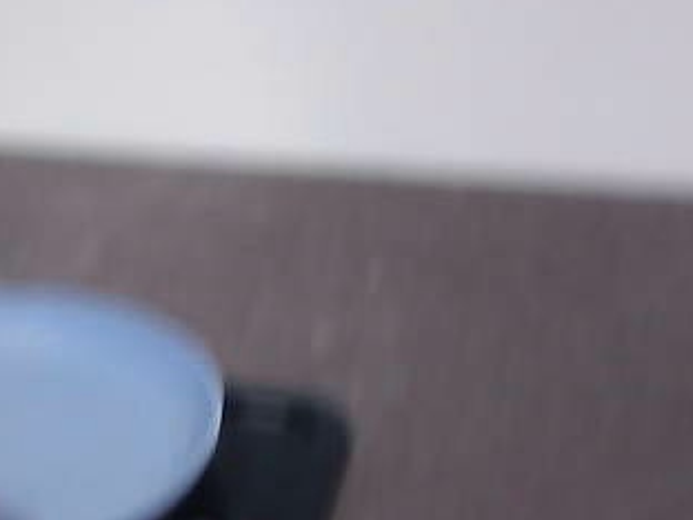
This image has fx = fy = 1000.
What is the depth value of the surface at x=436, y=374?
46.3 cm
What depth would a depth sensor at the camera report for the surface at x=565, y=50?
69.9 cm
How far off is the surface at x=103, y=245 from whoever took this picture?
58.5 cm
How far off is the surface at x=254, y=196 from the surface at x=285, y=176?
5.2 cm
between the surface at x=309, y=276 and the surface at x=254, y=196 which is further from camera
the surface at x=254, y=196
